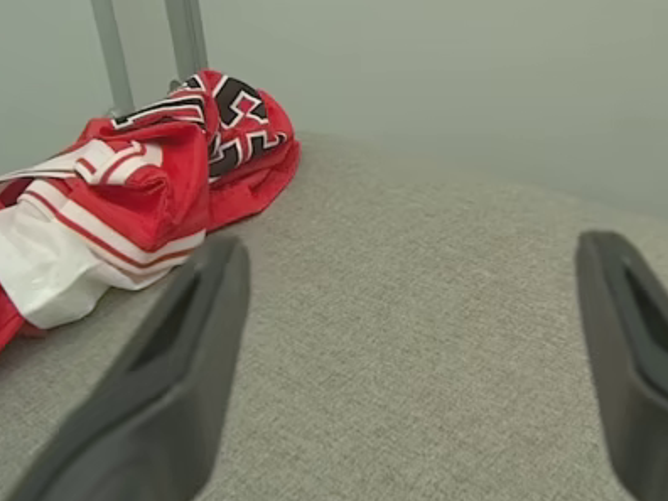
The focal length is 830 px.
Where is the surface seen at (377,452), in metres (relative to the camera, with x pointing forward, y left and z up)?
(0.305, -0.016, -0.073)

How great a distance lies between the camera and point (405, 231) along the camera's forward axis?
44.9 centimetres

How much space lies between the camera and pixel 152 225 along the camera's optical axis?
40.5 centimetres

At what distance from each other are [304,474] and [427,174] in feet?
0.84

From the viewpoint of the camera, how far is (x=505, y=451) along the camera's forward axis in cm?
30.0

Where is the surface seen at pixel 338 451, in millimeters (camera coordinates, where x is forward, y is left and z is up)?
(309, -2, -73)

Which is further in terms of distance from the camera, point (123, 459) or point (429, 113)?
point (429, 113)

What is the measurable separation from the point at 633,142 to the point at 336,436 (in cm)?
49.9

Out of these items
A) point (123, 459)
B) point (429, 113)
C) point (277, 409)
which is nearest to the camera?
point (123, 459)

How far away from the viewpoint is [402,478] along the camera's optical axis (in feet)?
0.96

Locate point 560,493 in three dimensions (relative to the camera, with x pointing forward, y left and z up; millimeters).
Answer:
(281, -77, -82)

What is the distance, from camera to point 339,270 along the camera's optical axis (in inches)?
16.40

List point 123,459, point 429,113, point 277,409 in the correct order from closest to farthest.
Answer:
point 123,459, point 277,409, point 429,113

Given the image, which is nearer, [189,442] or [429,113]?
[189,442]

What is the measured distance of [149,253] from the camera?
0.41m

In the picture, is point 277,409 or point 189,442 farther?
point 277,409

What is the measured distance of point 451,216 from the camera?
18.11 inches

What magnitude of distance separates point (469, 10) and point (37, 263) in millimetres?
506

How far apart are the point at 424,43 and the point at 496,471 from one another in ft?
1.92

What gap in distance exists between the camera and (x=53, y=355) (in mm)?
383

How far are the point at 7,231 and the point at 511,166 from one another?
1.720ft

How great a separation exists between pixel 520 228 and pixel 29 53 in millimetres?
646

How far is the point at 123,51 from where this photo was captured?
0.98 meters
